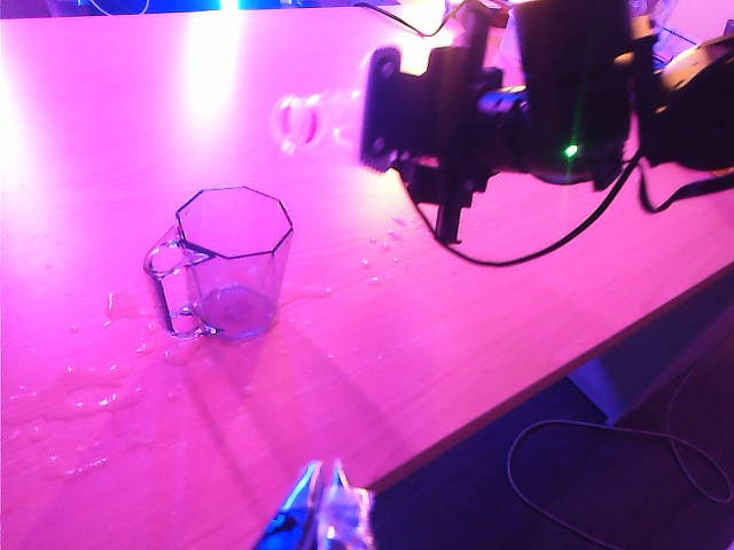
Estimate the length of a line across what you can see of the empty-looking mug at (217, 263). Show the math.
True span ≈ 11.9 cm
Endpoints: (214, 335), (221, 187)
Span in the image = √((221 - 214)² + (335 - 187)²) = 148 px
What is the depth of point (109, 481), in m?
0.34
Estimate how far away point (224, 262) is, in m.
0.35
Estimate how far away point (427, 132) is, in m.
0.37
